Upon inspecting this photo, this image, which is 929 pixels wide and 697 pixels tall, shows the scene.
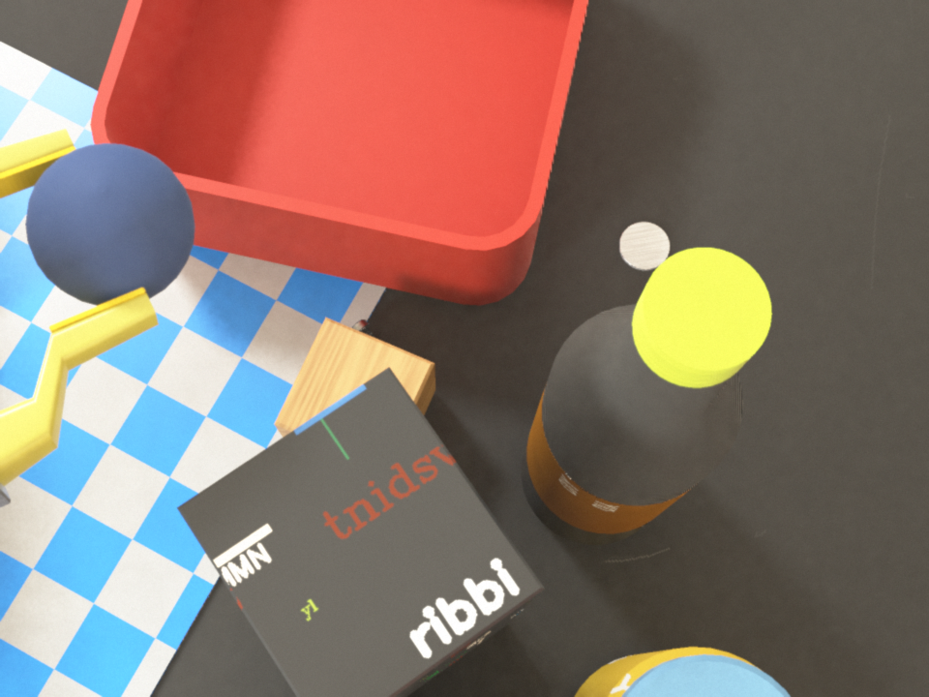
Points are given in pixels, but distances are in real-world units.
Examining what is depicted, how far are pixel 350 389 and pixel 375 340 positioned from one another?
0.02 metres

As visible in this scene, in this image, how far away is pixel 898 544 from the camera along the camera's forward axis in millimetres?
503

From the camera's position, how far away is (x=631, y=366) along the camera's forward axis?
0.31 metres

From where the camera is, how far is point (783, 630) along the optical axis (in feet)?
1.62

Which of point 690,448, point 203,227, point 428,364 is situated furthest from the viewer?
point 203,227

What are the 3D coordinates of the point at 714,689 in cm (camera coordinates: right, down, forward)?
(7.5, 10.2, 36.7)

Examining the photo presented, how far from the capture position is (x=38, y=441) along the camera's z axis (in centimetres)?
27.5

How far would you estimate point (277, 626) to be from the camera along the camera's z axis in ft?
1.00

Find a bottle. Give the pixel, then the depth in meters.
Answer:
(644, 399), 0.322 meters

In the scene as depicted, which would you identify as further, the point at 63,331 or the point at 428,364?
the point at 428,364

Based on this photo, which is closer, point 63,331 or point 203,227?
point 63,331

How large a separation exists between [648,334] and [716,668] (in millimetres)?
133

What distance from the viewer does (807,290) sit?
53.1 cm

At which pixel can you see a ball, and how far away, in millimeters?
[109,223], 281 millimeters

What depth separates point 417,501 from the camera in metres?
0.31

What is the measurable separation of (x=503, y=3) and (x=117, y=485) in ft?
0.90

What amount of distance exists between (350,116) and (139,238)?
27.2cm

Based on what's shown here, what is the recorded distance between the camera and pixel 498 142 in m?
0.54

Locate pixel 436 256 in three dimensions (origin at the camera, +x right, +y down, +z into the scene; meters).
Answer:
(-0.011, -0.036, 0.473)
